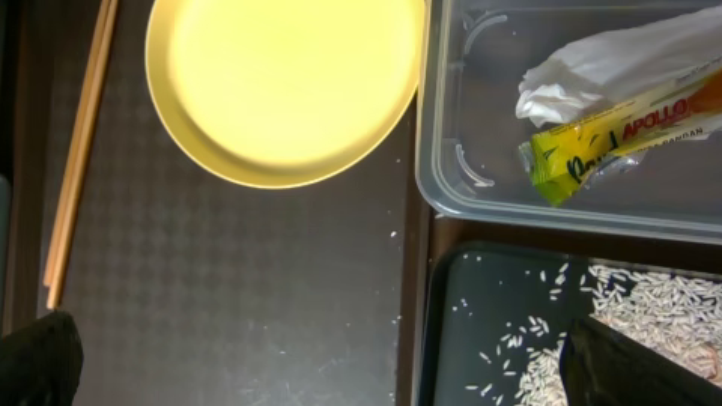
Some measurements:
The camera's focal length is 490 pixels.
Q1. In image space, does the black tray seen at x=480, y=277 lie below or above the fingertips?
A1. In the photo, the black tray seen at x=480, y=277 is above the fingertips.

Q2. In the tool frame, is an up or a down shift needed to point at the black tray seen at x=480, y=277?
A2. Move the gripper down.

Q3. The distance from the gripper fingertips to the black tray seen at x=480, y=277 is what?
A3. 21.9 cm, roughly.

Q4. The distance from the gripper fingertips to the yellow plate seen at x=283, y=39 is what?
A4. 26.4 cm, roughly.

